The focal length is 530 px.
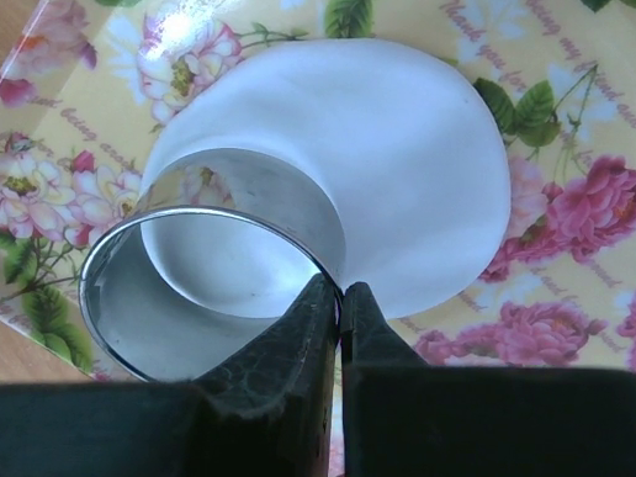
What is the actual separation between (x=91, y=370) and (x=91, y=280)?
0.186 ft

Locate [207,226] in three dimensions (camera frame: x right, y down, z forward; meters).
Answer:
(-0.036, -0.004, 0.182)

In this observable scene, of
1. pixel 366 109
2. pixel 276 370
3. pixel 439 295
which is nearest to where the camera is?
pixel 276 370

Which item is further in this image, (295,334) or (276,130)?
(276,130)

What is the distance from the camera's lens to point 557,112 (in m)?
0.150

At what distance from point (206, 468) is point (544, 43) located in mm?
144

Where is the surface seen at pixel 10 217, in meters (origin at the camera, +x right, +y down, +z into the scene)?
(-0.105, -0.007, 0.190)

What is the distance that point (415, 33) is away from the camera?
14.5 cm

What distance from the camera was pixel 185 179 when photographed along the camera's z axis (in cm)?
14.6

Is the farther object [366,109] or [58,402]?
[366,109]

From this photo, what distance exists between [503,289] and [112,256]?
126 millimetres

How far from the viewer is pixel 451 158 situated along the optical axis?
0.150 metres

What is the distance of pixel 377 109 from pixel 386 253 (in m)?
0.047

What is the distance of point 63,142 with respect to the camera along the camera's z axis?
17.5 centimetres

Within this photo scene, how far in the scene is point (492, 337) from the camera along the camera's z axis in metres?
0.185

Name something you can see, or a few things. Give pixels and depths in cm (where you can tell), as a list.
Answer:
- shiny round metal ring cutter (270, 202)
- flattened white dough sheet (399, 167): 15.3 cm

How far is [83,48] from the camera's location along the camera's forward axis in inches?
6.26

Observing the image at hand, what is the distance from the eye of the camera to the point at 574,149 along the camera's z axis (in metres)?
0.153
